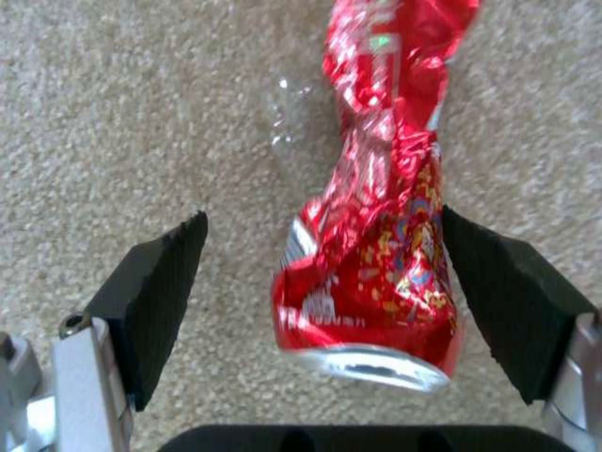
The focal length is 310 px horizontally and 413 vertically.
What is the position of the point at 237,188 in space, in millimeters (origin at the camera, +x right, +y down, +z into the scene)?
(-29, -14, 137)

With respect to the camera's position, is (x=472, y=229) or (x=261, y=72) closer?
(x=472, y=229)

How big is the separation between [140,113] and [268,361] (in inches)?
3.95

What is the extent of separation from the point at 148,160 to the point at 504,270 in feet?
0.46

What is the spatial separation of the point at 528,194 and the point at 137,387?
0.573 ft

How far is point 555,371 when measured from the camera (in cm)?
7.7

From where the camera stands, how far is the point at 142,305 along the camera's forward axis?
0.08 m

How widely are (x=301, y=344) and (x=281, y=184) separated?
0.195 feet

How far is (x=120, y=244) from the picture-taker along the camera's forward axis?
0.425ft

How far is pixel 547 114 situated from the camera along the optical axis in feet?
0.51

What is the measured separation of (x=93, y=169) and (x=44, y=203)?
0.02 meters

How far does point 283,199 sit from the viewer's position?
0.453 feet

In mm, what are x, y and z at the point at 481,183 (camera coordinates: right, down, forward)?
(87, -16, 147)

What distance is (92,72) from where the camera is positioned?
136mm

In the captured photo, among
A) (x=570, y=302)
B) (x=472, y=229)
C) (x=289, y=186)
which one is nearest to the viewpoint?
(x=570, y=302)

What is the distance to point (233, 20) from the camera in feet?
0.47

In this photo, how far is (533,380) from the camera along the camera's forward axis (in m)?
0.08

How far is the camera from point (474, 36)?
15.5cm

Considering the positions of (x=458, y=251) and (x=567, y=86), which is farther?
(x=567, y=86)

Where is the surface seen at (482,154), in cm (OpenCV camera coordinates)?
(8.8, -2.7, 14.9)

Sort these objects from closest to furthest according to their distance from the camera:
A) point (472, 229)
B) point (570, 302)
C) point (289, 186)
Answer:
point (570, 302) → point (472, 229) → point (289, 186)

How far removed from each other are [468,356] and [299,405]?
78 millimetres
